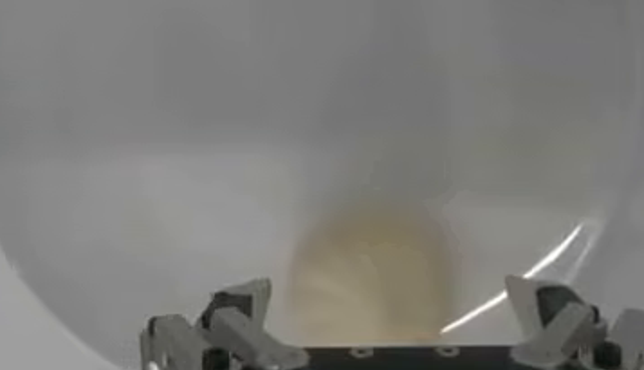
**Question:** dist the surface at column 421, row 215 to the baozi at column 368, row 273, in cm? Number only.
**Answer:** 3.8

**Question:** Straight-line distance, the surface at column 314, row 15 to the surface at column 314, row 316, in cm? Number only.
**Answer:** 14.5

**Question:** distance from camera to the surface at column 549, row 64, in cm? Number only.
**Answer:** 28.6

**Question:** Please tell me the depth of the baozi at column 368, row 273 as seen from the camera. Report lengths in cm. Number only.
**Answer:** 29.5

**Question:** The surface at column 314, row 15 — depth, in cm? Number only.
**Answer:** 28.0

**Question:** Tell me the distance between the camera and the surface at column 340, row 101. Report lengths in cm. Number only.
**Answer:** 28.6

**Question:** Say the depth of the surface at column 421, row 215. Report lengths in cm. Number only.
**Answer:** 29.3

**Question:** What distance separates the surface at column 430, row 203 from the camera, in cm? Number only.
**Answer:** 29.3

